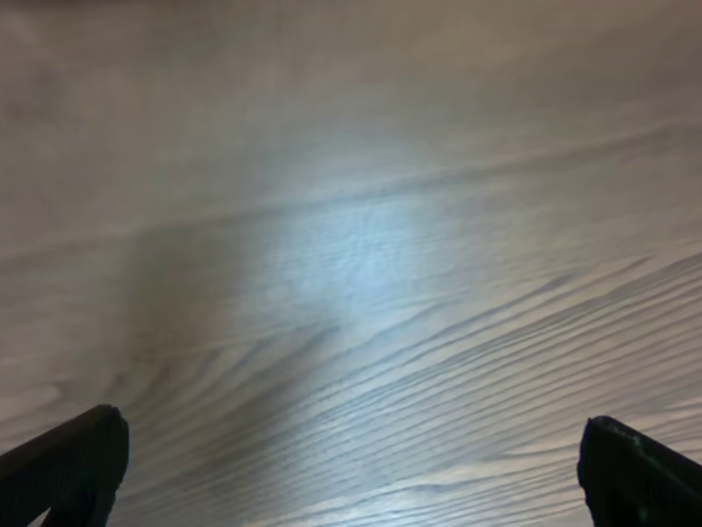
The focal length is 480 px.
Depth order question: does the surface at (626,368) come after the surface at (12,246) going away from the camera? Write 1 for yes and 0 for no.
1
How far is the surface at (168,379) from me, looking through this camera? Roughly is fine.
32 cm
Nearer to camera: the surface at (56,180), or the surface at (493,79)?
The surface at (56,180)
